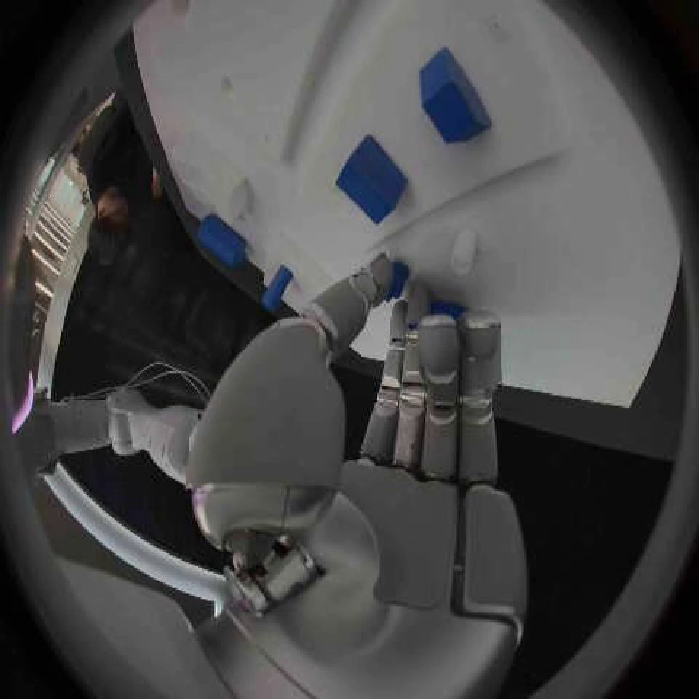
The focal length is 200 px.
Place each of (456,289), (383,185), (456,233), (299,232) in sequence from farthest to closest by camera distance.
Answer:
(299,232) > (456,289) > (456,233) > (383,185)

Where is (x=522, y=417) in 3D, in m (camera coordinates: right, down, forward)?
(0.241, 0.077, 0.213)

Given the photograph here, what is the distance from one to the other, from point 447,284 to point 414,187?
6.1 cm

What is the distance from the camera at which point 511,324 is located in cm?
10.3

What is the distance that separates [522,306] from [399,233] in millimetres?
79

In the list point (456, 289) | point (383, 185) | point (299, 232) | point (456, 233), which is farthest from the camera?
point (299, 232)

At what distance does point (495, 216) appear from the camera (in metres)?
0.062

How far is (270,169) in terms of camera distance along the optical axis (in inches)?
3.99

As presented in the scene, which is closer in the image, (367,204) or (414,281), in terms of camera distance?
(367,204)

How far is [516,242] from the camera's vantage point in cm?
6.4

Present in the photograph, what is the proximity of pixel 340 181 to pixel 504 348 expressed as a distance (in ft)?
0.479

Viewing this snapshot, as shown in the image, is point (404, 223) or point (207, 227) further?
point (207, 227)

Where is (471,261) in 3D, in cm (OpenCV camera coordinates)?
(5.1, -3.1, 7.3)

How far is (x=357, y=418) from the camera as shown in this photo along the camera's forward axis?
3.187 ft

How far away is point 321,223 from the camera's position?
0.412 ft

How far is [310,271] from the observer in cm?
17.7

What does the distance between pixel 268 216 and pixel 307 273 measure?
56 mm

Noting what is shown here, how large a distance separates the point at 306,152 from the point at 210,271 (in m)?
0.686

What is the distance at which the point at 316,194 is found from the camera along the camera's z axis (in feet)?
0.325

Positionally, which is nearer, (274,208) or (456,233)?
(456,233)

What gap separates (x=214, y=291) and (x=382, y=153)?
29.45 inches

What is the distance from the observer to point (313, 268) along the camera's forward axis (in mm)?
176

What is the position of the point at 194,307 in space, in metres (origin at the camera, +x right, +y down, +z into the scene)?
(-0.548, -0.116, 0.544)
